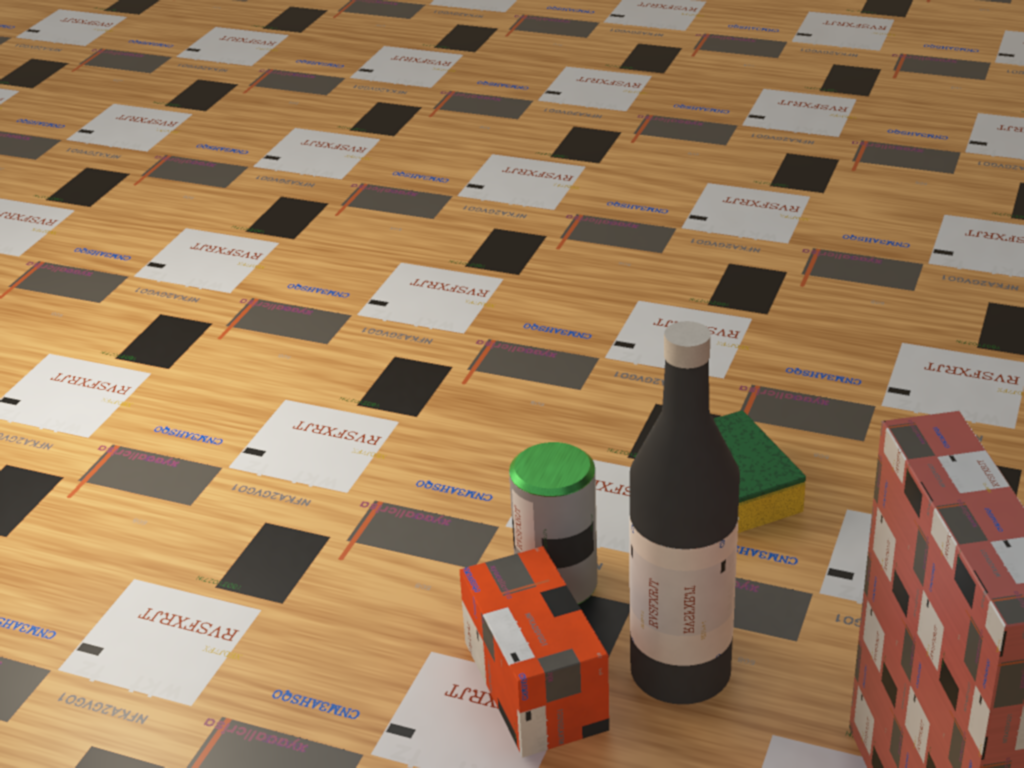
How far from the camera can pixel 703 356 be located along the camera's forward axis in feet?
3.39

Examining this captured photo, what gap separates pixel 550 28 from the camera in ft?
7.35

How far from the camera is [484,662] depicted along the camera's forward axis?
3.896ft

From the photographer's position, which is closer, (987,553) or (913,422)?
(987,553)

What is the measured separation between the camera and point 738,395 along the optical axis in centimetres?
149.4

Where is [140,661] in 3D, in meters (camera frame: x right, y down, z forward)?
(-0.288, 0.215, 1.239)

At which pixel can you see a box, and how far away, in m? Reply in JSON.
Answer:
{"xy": [535, 651], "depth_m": 1.120}

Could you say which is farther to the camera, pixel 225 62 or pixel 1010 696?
pixel 225 62

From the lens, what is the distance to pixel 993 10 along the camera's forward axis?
222.0 cm

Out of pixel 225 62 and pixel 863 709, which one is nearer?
pixel 863 709

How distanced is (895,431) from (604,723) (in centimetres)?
32.1

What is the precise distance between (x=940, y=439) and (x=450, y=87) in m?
1.24

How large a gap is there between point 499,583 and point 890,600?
11.70 inches

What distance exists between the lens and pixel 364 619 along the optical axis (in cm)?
126.7

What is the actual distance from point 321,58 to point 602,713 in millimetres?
1289

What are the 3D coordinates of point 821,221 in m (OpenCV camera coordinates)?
(0.340, -0.179, 1.756)

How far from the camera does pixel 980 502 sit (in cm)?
92.4

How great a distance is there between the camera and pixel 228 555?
1338mm
